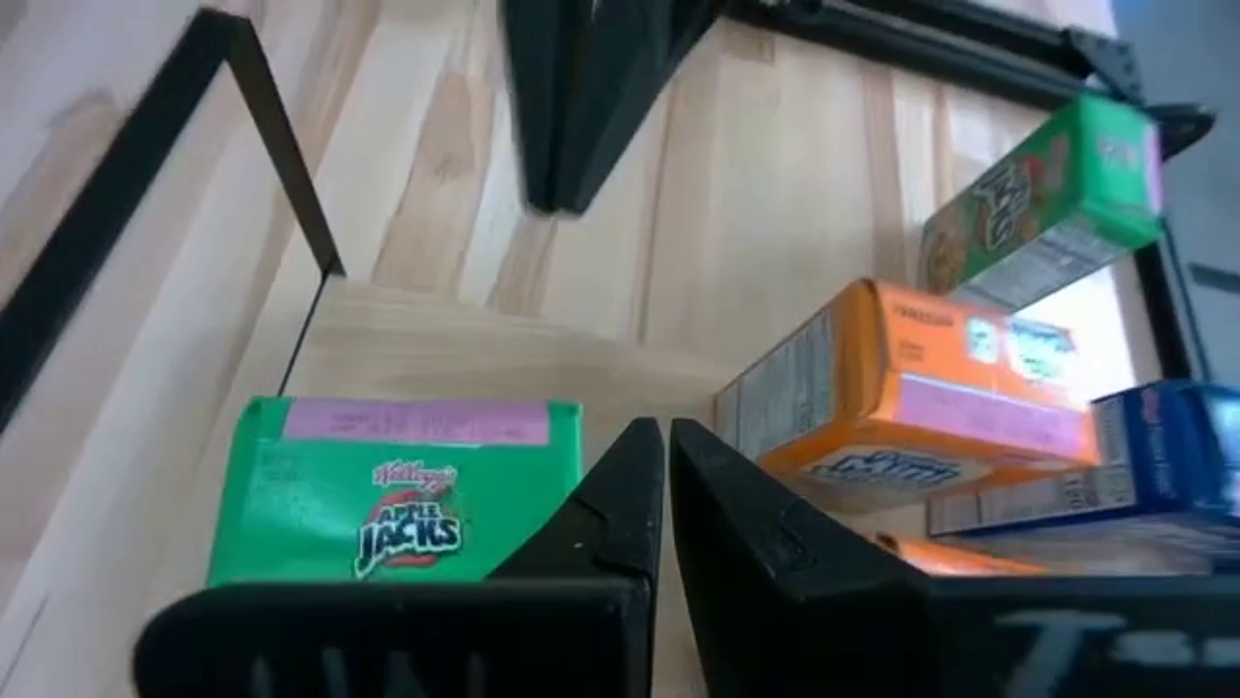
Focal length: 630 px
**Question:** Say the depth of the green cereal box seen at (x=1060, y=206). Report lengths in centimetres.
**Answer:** Approximately 29.2 cm

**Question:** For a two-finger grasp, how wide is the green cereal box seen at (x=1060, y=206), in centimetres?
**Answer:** Approximately 7.7 cm

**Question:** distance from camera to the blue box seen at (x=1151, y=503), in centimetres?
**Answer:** Approximately 18.7 cm

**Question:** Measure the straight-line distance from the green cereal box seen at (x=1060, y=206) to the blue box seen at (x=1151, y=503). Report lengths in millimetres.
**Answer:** Approximately 162 mm

